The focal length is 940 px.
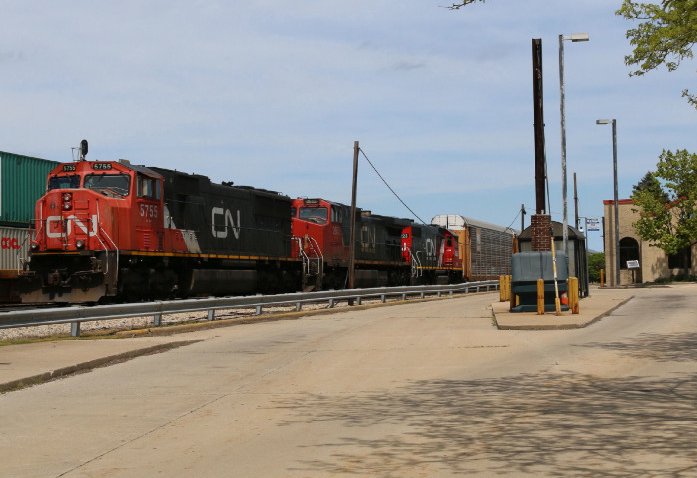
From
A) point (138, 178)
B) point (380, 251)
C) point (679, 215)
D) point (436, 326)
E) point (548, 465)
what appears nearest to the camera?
point (548, 465)

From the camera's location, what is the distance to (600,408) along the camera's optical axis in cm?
938

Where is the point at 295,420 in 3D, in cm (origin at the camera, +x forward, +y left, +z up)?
(904, 51, -174)

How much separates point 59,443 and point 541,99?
19.3 m

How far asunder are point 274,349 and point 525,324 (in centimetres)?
596

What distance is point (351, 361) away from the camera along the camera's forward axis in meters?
13.8

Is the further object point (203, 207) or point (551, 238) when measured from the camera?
point (203, 207)

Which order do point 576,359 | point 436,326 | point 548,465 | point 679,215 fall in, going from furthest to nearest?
point 679,215 → point 436,326 → point 576,359 → point 548,465

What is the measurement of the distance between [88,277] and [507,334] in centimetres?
1118

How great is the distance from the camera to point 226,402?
1026 cm

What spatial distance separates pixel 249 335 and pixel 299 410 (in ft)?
30.1

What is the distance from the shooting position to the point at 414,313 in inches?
1011

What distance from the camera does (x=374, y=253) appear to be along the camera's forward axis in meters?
42.2

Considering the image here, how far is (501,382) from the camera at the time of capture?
1138 centimetres

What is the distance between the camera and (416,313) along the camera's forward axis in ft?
84.2

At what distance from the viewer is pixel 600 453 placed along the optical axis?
7.37m

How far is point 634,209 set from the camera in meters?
61.1

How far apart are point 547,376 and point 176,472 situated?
20.1ft

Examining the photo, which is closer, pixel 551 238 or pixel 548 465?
pixel 548 465

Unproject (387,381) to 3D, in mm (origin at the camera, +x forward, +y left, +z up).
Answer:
(11695, -481, -1763)

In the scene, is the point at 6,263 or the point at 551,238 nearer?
the point at 551,238

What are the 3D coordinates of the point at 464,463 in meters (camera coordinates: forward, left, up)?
(7.05, -0.86, -1.67)

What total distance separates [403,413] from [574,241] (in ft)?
76.6
